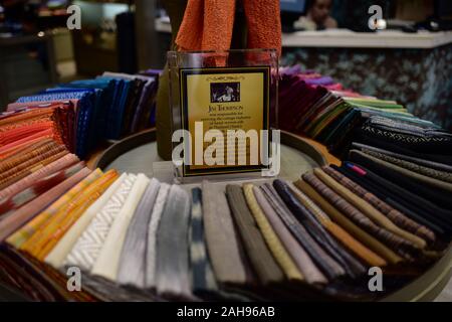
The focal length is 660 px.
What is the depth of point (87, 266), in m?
1.074
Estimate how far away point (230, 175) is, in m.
1.442
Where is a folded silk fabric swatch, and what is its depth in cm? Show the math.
Location: (360, 216)
Edges: (303, 175), (411, 257)
Size in the image = √((411 - 303)² + (257 - 175)²) = 136 px
Actual size ≈ 24.7 cm
Distance from the camera = focal length · actual size / size in the image = 660 · 24.7 / 136 = 119.9 cm
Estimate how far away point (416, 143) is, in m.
1.428
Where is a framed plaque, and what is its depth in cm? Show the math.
Location: (223, 113)
Edges: (223, 54), (223, 174)
Size in the image = 174 - 54 = 120 px
Actual size ≈ 25.7 cm
Distance from the camera = focal length · actual size / size in the image = 660 · 25.7 / 120 = 141.3 cm
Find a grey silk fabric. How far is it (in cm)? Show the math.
Location: (174, 246)
Edges: (172, 296), (176, 185)
Size in the image = √((176 - 172)² + (296 - 185)²) = 111 px
Actual size ≈ 18.9 cm
Distance from the camera = focal length · actual size / size in the image = 660 · 18.9 / 111 = 112.4 cm
